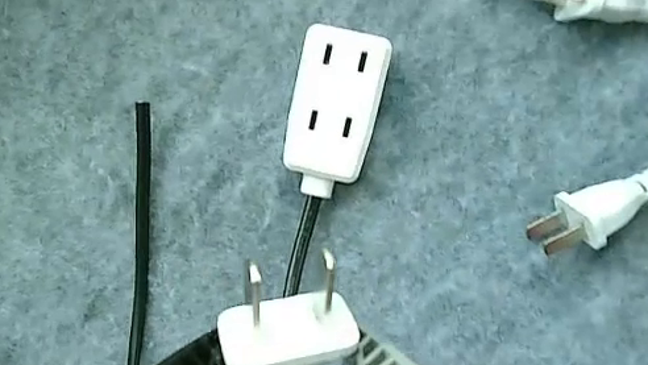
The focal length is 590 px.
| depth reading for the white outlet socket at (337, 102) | 8 in |
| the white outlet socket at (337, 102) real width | 1 in |
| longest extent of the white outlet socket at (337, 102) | 2 in |
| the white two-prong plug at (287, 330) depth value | 4 in |
